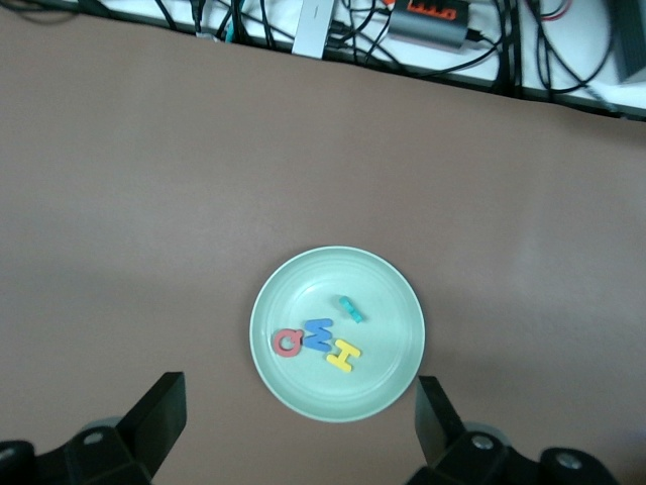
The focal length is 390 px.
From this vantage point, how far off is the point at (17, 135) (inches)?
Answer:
19.5 in
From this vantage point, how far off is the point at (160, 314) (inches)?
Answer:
18.9 in
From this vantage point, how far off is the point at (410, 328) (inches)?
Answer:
18.0 in
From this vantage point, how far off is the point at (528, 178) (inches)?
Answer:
18.8 in
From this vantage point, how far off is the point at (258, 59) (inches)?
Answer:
19.4 in
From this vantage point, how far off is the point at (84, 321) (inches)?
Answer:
18.9 in
